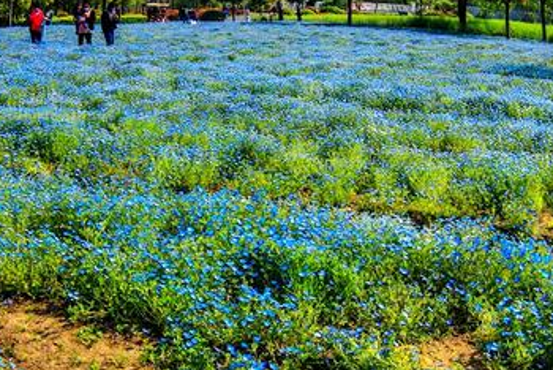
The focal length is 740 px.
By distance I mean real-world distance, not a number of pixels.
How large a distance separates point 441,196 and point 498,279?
309 centimetres

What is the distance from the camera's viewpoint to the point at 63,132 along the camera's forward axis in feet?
38.6

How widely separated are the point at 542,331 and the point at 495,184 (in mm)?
4683

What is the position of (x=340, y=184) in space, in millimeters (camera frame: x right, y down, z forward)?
(857, -17, 10254)

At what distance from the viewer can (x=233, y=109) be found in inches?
614

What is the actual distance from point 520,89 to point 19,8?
52011 mm

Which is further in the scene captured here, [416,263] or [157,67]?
[157,67]

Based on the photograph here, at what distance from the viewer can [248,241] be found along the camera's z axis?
724 cm

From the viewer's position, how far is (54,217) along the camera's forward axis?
26.3 feet

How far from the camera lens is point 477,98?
61.4 ft

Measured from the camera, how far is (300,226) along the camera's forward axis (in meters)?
7.74

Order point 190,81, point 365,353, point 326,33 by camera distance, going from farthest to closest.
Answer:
point 326,33
point 190,81
point 365,353

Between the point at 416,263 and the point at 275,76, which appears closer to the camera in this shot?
the point at 416,263

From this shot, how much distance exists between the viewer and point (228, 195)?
937cm

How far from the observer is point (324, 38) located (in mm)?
41500

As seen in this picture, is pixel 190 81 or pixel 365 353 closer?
pixel 365 353

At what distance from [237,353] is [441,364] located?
1654mm

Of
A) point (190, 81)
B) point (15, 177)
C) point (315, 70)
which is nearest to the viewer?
point (15, 177)

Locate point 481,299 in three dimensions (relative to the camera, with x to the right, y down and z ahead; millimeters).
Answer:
(1790, 1001, 6854)

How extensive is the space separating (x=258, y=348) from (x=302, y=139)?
7685 millimetres

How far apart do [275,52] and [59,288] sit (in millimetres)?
25223

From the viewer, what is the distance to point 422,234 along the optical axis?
26.9ft

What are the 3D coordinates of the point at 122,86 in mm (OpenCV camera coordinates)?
(-3872, -2480, 18356)
